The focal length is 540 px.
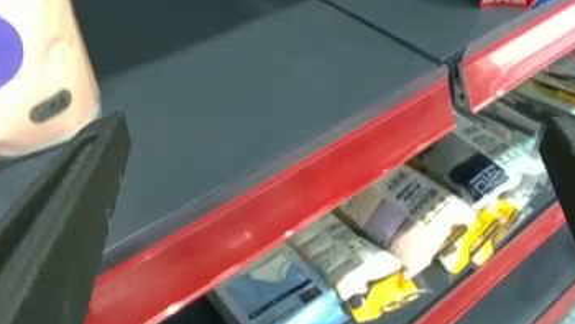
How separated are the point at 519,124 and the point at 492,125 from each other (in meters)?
0.051

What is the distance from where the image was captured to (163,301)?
0.291 meters

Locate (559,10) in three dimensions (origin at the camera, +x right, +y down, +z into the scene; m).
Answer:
(0.226, -0.126, 0.442)

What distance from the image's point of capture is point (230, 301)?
66.7 cm

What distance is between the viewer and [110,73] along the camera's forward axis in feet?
1.294

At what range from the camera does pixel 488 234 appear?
740mm

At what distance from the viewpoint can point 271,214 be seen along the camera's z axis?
0.318 meters

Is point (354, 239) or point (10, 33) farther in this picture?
point (354, 239)

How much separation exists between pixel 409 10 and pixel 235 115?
190 mm

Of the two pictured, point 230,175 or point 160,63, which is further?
point 160,63

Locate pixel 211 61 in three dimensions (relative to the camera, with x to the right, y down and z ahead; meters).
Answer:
(-0.056, -0.074, 0.399)

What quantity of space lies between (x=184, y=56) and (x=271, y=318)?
14.28 inches

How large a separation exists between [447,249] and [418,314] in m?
0.100

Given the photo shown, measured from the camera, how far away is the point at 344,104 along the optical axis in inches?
13.73

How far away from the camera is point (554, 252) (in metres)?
1.189

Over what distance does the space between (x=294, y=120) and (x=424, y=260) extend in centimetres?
44.7

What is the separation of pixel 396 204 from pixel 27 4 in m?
0.571

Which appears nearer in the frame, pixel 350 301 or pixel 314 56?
pixel 314 56

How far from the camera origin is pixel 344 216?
79.4 cm

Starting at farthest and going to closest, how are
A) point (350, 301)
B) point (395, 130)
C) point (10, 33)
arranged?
1. point (350, 301)
2. point (395, 130)
3. point (10, 33)

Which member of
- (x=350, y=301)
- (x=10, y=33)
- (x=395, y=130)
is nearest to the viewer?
(x=10, y=33)

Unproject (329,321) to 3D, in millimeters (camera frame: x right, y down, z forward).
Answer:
(52, 197, 669)

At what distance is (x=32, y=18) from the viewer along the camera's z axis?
0.924 feet
